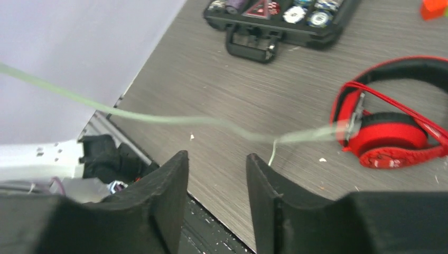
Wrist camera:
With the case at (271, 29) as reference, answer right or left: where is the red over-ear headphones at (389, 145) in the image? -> Right
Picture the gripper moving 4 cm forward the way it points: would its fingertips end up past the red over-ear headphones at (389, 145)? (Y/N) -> N
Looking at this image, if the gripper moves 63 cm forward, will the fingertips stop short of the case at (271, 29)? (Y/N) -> N
